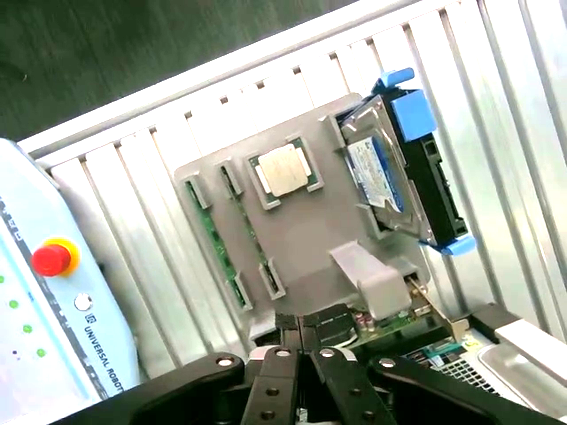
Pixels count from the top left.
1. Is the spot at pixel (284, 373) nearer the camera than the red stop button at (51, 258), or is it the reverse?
spot at pixel (284, 373)
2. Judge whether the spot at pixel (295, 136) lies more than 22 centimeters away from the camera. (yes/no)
Yes
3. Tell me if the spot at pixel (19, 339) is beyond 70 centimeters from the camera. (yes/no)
No
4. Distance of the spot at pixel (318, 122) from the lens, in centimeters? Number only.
35.4
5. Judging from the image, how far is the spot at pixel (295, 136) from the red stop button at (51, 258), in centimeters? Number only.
25.4
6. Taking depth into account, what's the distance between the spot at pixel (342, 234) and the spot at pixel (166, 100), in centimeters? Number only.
23.1
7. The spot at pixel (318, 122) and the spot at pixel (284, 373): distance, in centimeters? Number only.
29.8
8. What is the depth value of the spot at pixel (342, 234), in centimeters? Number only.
36.7
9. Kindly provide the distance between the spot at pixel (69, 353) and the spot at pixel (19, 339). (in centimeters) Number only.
5.1
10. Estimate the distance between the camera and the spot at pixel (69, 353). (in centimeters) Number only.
34.8
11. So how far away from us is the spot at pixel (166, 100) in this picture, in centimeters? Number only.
36.0
